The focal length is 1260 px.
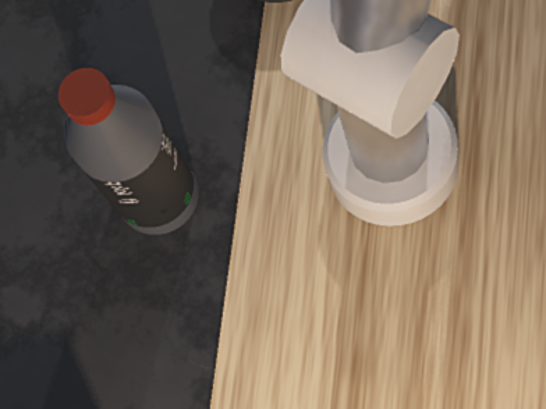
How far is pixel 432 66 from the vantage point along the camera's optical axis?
0.67 meters

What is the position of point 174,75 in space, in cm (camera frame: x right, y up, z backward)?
(-7.0, 9.1, -89.4)

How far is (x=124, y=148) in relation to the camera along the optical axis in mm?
738

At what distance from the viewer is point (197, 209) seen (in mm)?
856

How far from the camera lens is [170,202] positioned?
81.7 cm

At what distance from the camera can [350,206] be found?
817mm

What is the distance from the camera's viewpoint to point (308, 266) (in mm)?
828

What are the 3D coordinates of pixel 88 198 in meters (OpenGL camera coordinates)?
(-0.128, 0.004, -0.873)

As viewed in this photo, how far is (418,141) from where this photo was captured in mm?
766

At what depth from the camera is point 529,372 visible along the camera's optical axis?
780 mm

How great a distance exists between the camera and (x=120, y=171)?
2.457 feet

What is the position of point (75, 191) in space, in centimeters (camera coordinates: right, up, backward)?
(-13.8, 0.9, -87.6)
